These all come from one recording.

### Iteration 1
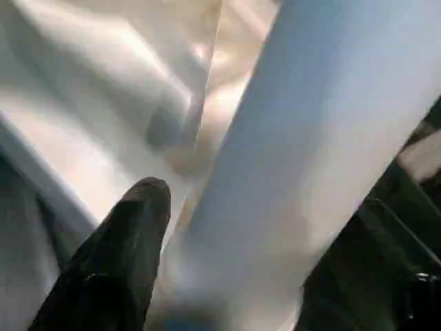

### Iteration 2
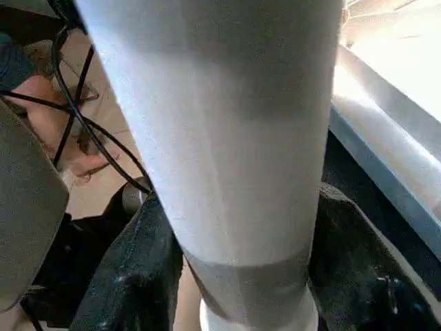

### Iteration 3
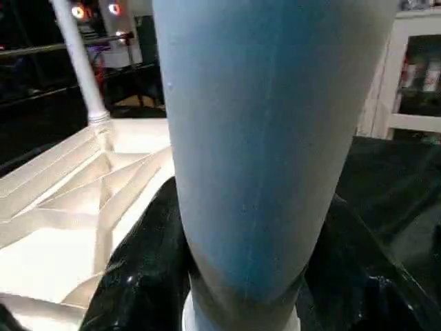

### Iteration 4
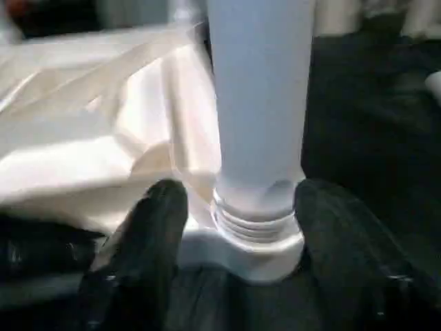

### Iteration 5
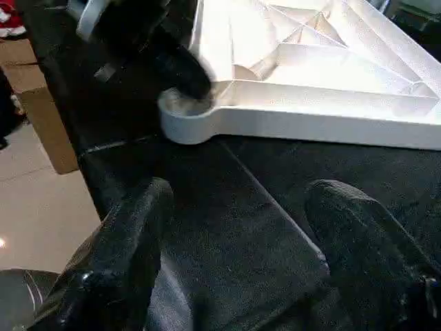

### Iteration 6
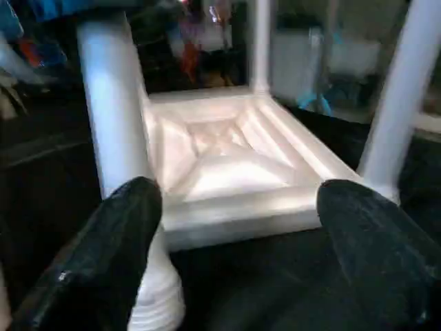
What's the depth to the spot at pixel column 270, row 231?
320 mm
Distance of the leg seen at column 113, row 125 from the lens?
182 mm
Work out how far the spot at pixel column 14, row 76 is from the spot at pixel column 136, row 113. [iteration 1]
65 mm
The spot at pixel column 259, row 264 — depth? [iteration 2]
68 mm
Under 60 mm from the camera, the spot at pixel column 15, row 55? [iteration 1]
Nope
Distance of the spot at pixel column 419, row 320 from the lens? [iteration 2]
54 mm
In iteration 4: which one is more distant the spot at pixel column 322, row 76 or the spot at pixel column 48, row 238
The spot at pixel column 322, row 76
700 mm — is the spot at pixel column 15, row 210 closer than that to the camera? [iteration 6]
Yep
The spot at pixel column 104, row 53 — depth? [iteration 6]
169 mm
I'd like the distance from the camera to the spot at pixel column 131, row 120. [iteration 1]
176 mm
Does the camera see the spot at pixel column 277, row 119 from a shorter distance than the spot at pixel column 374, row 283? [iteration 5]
Nope
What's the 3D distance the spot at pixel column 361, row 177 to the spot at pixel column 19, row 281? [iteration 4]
227 mm
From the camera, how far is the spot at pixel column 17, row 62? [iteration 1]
141 mm
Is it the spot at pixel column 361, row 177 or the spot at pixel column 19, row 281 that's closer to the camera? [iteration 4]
The spot at pixel column 19, row 281
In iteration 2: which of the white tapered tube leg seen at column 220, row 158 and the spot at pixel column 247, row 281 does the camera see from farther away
The spot at pixel column 247, row 281
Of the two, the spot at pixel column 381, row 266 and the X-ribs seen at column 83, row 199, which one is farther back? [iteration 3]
The X-ribs seen at column 83, row 199
